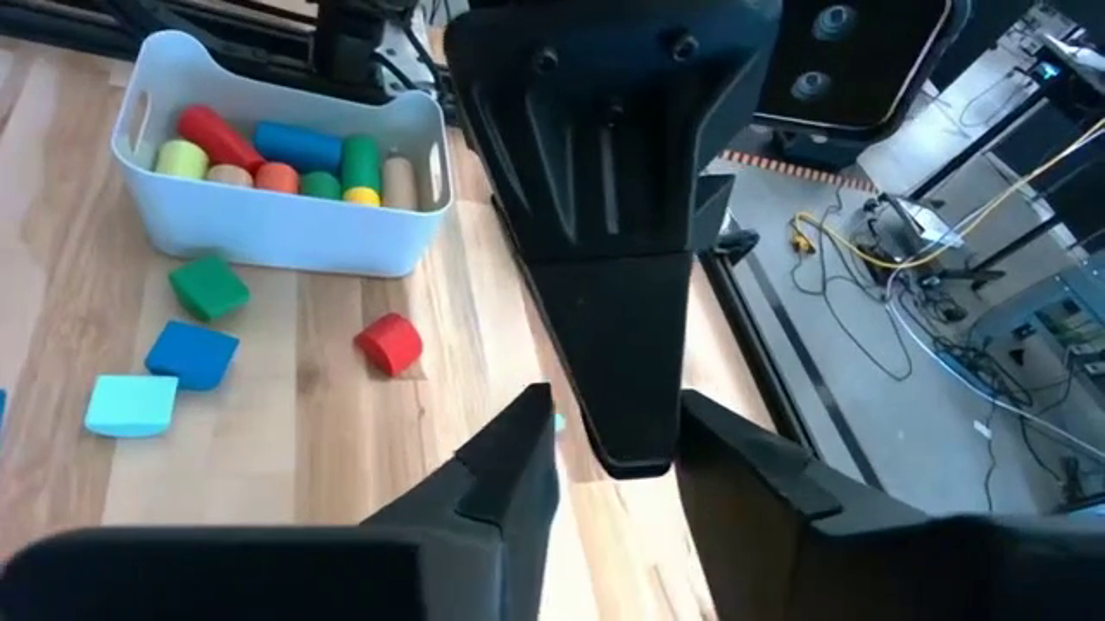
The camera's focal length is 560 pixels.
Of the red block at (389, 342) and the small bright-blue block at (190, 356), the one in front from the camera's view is the small bright-blue block.
